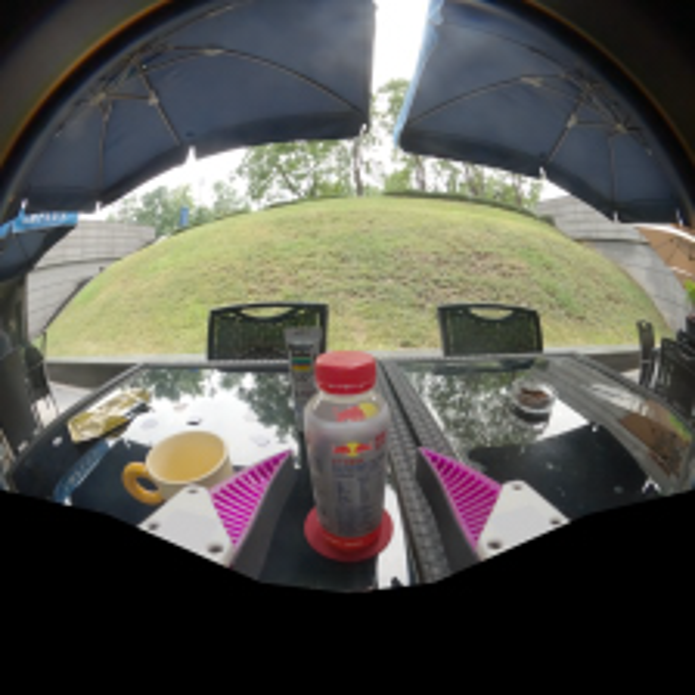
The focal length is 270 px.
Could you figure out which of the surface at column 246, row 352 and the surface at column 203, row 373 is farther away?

the surface at column 246, row 352

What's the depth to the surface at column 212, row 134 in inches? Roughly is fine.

49 in

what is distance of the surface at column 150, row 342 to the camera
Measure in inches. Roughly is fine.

110 in

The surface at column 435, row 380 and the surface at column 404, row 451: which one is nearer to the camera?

the surface at column 404, row 451

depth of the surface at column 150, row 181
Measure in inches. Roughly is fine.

53 in

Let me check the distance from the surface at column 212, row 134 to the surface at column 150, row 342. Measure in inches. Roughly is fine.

104 in

